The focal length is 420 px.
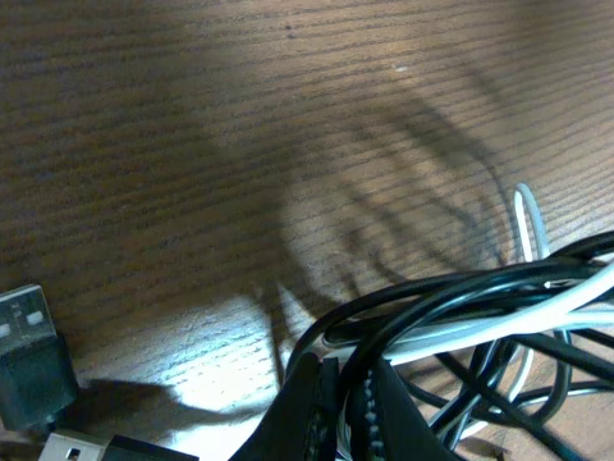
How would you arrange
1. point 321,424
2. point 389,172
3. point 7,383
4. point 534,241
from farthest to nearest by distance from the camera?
point 534,241 > point 389,172 > point 7,383 > point 321,424

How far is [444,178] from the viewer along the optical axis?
0.142 meters

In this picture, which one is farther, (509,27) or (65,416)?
(509,27)

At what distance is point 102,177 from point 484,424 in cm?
15.9

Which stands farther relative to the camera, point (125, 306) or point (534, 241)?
point (534, 241)

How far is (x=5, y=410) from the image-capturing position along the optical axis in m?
0.096

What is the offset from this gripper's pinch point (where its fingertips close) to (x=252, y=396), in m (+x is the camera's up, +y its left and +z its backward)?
(-0.014, 0.024, -0.027)

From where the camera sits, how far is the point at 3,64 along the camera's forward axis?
94mm

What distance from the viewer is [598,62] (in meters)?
0.168

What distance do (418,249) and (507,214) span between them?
44 millimetres

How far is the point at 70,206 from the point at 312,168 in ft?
0.202

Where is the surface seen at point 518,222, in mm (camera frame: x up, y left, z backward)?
(3, -84, -158)

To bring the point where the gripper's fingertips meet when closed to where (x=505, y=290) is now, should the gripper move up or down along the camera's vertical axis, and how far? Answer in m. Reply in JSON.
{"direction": "up", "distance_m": 0.020}

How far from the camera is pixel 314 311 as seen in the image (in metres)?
0.127

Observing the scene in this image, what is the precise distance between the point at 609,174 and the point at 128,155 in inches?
7.74

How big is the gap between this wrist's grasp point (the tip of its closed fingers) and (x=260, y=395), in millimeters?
38

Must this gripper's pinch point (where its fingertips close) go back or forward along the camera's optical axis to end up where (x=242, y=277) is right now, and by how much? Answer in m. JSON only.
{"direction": "forward", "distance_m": 0.023}

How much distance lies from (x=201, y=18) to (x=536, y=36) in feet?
0.412

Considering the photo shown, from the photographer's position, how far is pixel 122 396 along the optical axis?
4.29 inches

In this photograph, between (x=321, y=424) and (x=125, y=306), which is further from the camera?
(x=125, y=306)

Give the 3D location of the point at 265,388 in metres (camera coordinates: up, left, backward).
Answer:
(-0.046, 0.012, -0.124)

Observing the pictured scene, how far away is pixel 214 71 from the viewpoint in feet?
0.360

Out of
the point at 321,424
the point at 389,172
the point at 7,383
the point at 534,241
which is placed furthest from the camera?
the point at 534,241

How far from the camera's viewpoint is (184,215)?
111 millimetres

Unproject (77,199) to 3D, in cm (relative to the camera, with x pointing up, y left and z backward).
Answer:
(0.7, 5.3, -10.1)

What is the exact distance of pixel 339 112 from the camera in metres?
0.124
